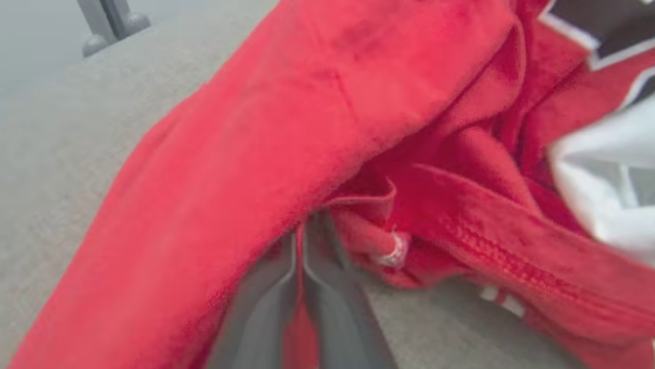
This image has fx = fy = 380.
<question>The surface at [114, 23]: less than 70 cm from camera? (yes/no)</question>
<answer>Yes.</answer>
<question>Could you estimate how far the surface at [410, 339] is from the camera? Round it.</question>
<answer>15 cm.</answer>
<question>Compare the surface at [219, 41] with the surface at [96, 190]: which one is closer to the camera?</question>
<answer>The surface at [96, 190].</answer>
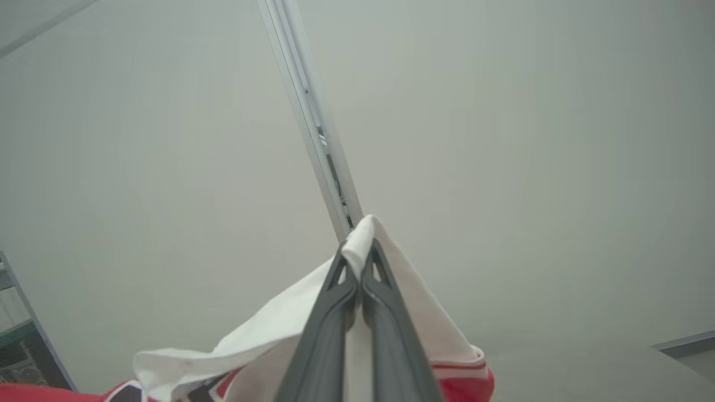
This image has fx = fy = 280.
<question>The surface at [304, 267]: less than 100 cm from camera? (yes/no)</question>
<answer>Yes.</answer>
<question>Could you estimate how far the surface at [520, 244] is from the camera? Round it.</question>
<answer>61 cm.</answer>
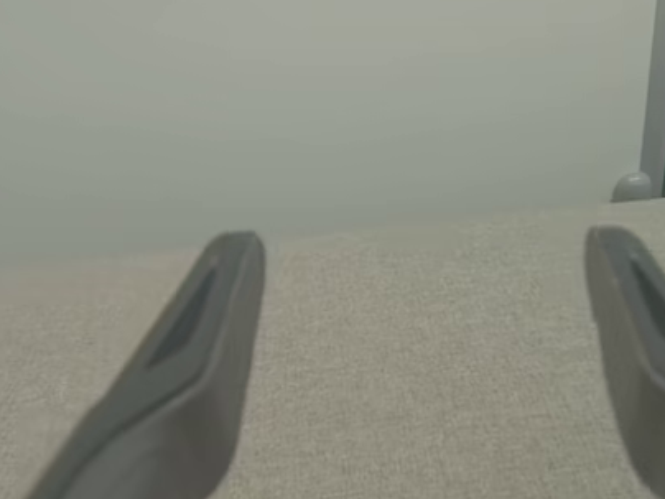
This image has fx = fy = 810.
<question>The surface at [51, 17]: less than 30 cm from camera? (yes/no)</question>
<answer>No.</answer>
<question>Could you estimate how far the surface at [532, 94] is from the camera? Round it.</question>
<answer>71 cm.</answer>
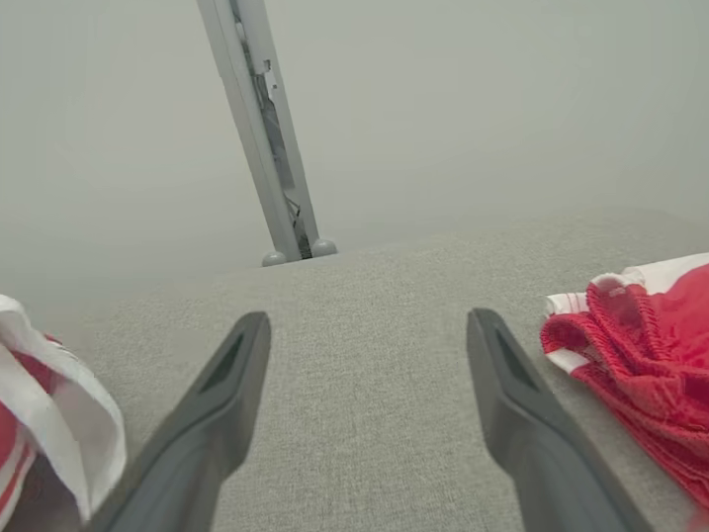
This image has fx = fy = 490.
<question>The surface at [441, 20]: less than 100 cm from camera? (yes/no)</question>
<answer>Yes.</answer>
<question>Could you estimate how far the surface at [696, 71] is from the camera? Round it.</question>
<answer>67 cm.</answer>
